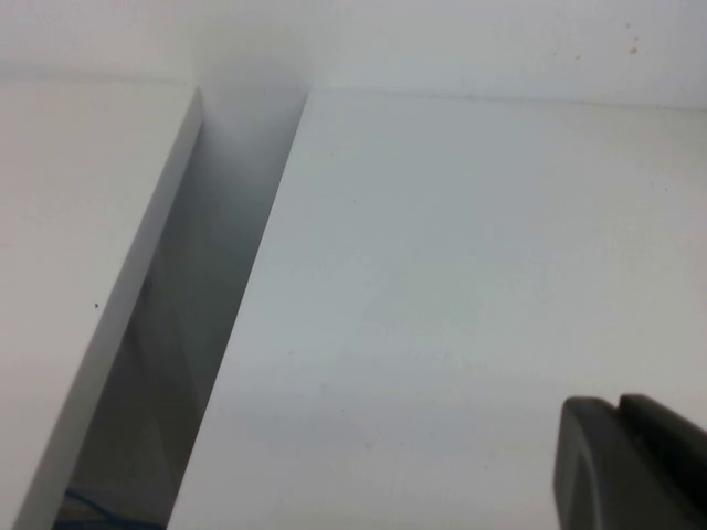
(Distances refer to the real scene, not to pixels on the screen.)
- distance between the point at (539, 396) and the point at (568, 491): 9.6 inches
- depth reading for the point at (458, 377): 13.8 inches
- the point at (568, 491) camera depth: 4.2 inches
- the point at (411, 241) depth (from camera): 17.4 inches
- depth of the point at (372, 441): 12.5 inches
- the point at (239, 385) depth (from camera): 13.5 inches
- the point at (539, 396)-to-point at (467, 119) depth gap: 9.4 inches
